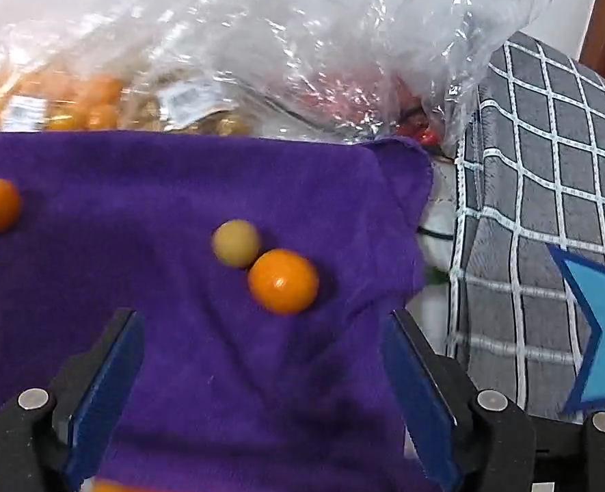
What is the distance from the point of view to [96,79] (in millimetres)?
314

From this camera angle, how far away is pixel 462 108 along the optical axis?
26.8 centimetres

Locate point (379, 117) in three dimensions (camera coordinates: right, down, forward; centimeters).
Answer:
(5.7, -9.2, 29.3)

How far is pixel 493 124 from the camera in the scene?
257mm

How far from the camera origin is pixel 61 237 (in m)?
0.245

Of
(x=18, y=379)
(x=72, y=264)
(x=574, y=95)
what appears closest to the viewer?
(x=18, y=379)

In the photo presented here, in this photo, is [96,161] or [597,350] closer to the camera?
[597,350]

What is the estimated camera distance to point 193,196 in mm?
274

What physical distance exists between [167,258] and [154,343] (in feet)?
0.182

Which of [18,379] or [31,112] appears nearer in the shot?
[18,379]

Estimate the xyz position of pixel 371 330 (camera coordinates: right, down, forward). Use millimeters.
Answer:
(33, 40, 197)

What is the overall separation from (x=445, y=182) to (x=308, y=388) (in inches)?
7.66

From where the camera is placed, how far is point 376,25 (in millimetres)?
252

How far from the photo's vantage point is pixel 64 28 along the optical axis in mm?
303

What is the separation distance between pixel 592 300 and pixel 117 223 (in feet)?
1.016

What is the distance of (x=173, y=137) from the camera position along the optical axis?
0.885 ft

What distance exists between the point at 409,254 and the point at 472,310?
0.051m

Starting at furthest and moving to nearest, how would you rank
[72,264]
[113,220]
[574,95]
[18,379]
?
[574,95]
[113,220]
[72,264]
[18,379]

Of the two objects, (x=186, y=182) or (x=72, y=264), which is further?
(x=186, y=182)

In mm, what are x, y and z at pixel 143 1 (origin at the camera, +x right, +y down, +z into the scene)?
(-136, -213, 304)

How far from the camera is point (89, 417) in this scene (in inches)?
2.74

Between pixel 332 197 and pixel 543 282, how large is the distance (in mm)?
145

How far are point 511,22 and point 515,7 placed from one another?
0.020 meters
